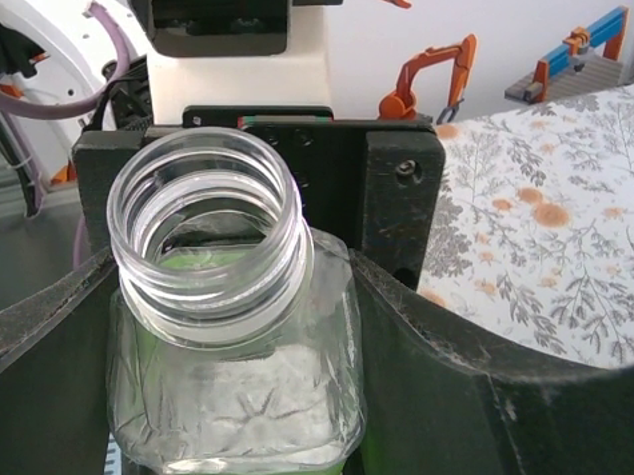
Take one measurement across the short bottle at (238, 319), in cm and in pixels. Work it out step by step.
Physical size: about 5.6 cm
Edges: (114, 322), (358, 318)
Apparent size = sqrt((358 - 114)^2 + (322 - 318)^2) = 244 px
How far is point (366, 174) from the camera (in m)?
0.153
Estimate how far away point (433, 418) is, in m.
0.078
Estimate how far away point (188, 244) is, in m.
0.129
